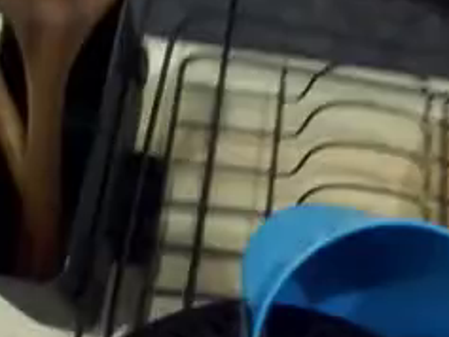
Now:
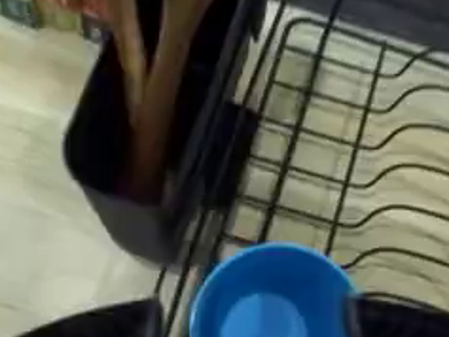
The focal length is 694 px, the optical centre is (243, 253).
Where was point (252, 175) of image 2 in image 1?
[169, 222]
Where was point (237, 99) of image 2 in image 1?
[138, 147]
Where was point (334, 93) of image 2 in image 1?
[241, 124]
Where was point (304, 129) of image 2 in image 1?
[216, 166]
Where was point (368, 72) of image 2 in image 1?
[272, 98]
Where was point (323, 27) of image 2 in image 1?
[219, 58]
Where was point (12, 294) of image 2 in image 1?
out of view
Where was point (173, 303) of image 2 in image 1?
out of view
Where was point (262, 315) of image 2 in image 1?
out of view
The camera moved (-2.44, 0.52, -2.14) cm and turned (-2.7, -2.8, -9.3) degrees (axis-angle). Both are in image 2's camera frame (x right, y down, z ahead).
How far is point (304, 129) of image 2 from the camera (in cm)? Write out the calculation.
In image 1: (216, 166)
Lens distortion: small
Corrected for the turn = (216, 166) rotated by (2.7, 2.8, 9.3) degrees = (267, 132)
Disparity in x = 267 - 304 = -37 px
Pixels from centre = 267 - 243 = 24 px
Depth = (focal length * move right - pixels from centre * move ahead) / disparity = (694 * (-2.44) - 24 * (-2.14)) / (-37) = (-1693.36 - (-51.36)) / (-37) = -1642 / (-37) = 44.4 cm
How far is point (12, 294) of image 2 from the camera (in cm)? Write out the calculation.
In image 1: out of view, so can't triangulate
Depth by eye ≈ 40.3 cm
